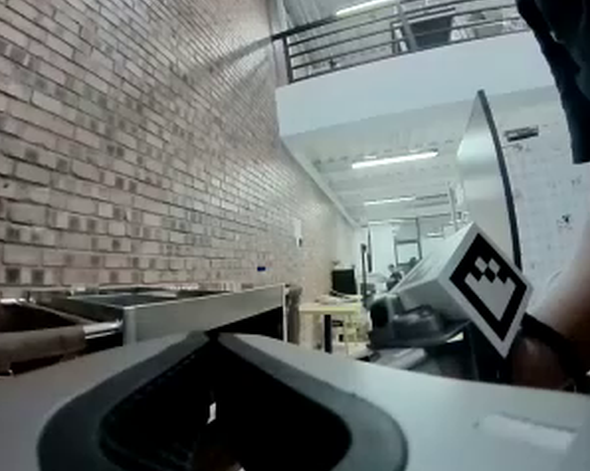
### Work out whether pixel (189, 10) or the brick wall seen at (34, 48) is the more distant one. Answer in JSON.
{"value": "pixel (189, 10)"}

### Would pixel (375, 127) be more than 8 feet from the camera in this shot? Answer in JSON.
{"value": true}

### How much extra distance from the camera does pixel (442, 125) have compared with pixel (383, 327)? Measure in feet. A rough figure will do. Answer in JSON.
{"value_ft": 10}

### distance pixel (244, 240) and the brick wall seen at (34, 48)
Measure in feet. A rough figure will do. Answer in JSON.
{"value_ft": 5}

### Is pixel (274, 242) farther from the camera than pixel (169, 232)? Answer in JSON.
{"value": true}

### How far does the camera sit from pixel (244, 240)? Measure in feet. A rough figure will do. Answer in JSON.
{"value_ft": 7}

